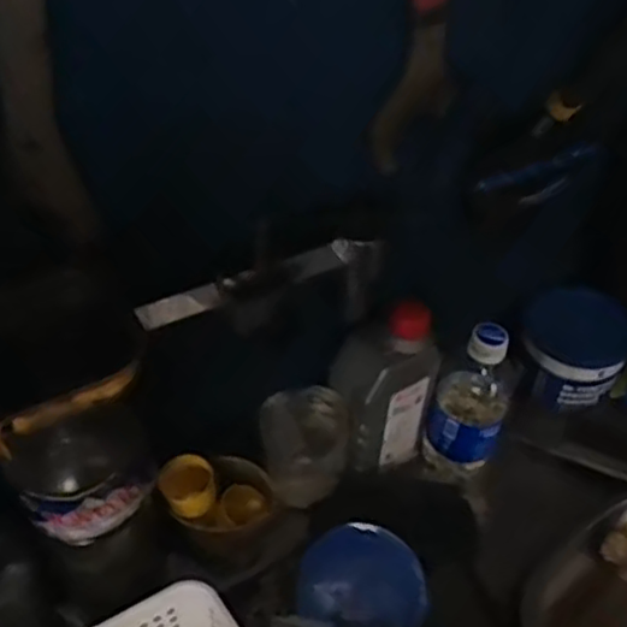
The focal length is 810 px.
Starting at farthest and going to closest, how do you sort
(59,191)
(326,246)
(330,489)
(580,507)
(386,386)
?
(580,507), (330,489), (386,386), (326,246), (59,191)

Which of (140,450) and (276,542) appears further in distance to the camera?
(276,542)

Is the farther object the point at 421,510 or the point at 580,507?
the point at 580,507

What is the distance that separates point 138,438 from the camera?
1.584 feet

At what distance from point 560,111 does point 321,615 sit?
0.40 metres

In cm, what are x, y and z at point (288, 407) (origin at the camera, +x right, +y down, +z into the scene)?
(-2.1, 8.0, 68.6)

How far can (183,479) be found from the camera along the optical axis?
0.60 meters

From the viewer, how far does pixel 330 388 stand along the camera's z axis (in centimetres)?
66.1

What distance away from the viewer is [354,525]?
61.2 centimetres

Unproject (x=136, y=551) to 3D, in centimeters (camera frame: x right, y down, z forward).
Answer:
(-11.6, 15.6, 53.1)

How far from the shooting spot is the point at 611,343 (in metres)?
0.76

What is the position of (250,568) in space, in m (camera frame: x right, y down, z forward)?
(-0.051, 0.210, 0.664)

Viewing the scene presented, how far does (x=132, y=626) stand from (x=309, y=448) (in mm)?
229

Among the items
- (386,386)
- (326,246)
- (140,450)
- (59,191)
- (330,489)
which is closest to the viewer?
(59,191)

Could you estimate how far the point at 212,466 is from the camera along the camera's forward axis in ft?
2.00

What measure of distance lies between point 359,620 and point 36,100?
1.360ft

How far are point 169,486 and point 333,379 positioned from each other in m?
0.15

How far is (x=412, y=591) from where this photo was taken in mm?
604

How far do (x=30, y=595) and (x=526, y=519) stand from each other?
491 millimetres

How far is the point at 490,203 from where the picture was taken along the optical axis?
0.63 m

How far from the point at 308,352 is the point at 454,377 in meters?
0.14

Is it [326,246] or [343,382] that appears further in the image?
[343,382]

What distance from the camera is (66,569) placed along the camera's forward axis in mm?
511
